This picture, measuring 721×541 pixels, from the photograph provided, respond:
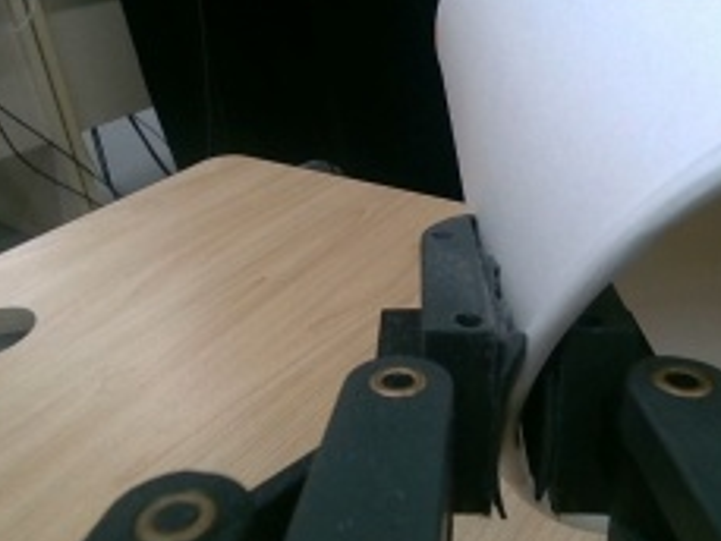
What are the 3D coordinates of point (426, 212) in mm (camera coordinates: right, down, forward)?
(45, -39, 456)

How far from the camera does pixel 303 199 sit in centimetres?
49.3

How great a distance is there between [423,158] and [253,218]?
3.166 ft

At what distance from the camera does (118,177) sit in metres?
1.759

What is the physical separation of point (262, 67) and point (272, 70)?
0.024 metres

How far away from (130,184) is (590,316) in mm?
1824

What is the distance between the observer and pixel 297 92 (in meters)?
1.516

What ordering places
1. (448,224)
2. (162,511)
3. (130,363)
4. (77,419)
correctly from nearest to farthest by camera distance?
(162,511) → (448,224) → (77,419) → (130,363)

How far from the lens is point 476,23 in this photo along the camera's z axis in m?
0.149

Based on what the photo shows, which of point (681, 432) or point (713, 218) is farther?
point (713, 218)

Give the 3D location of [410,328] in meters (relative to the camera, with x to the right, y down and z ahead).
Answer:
(0.007, 0.008, 0.094)

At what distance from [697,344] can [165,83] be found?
4.267ft

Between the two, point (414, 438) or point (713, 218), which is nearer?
point (414, 438)

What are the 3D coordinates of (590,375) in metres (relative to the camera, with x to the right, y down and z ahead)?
(0.027, 0.012, 0.078)

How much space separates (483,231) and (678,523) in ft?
0.199

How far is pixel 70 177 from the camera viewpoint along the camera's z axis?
5.270ft

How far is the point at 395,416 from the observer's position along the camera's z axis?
68 millimetres

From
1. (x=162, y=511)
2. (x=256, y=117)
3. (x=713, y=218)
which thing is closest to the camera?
(x=162, y=511)

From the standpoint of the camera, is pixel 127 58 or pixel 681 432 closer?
pixel 681 432

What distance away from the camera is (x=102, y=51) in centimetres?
155.3

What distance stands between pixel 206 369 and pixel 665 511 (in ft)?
0.967

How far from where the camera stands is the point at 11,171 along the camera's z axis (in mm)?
1744

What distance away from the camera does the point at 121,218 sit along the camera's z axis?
19.54 inches
